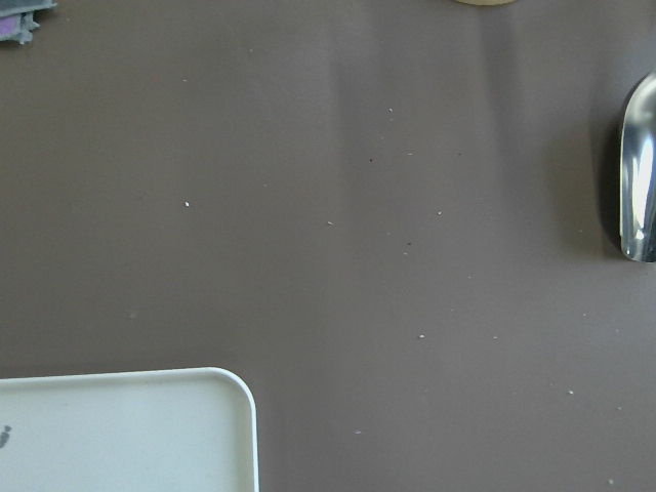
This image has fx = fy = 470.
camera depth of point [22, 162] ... 0.384 m.
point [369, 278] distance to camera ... 0.366 m.
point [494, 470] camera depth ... 0.349 m.
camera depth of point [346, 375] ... 0.359 m.
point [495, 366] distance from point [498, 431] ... 0.047 m.
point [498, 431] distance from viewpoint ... 0.352 m.
